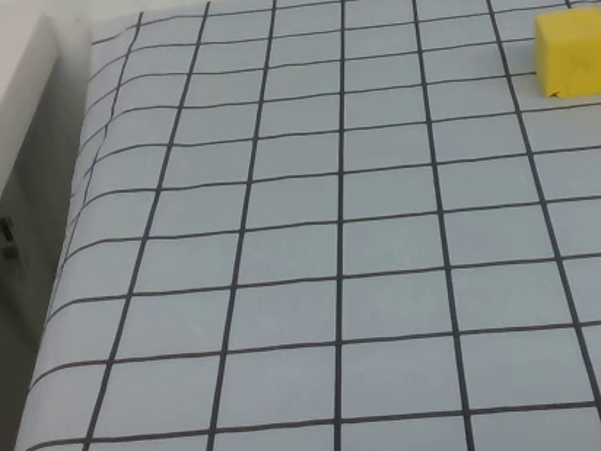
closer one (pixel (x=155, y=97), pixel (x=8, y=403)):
pixel (x=155, y=97)
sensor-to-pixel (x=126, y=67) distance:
0.58m
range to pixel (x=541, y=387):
0.33m
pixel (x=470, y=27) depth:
0.56m
